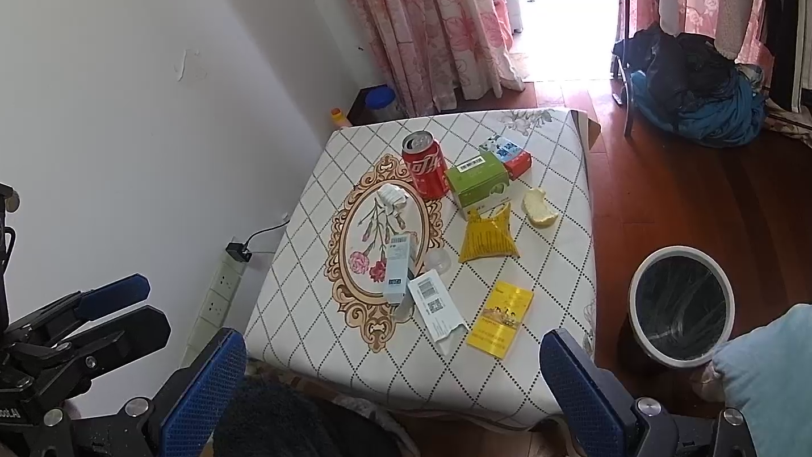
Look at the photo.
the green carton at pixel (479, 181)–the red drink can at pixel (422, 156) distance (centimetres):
9.7
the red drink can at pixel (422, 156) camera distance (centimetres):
53.6
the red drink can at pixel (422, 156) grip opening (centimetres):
5.9
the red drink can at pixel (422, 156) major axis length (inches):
4.8
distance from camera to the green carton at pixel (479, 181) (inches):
20.1
